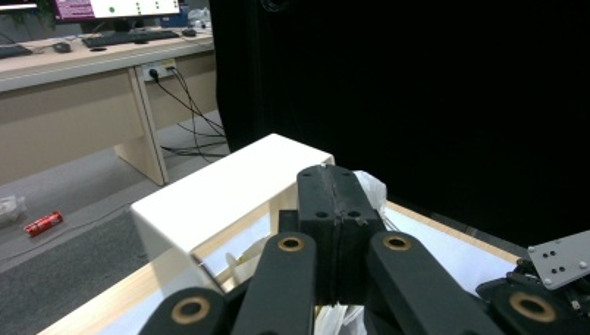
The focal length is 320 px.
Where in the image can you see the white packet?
(369,188)

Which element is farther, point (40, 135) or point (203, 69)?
point (203, 69)

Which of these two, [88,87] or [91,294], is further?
[88,87]

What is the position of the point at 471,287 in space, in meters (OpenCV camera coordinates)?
(0.248, 0.168, 0.440)

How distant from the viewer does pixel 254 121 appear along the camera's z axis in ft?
5.323

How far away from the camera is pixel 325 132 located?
139.4 cm

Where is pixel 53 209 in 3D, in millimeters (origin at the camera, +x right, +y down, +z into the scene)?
(-1220, 211, 1607)

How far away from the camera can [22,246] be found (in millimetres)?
1399

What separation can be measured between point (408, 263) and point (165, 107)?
5.636 feet

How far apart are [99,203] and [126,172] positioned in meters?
0.283

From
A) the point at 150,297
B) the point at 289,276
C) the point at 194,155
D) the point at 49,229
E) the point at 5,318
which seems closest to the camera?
the point at 289,276

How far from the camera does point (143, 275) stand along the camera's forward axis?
1.581 ft

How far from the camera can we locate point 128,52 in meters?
1.390

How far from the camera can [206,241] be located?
6.97 inches

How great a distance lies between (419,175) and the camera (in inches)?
45.20

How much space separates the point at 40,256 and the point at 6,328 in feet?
1.085

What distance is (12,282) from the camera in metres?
1.237

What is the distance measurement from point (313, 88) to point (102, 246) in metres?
1.143
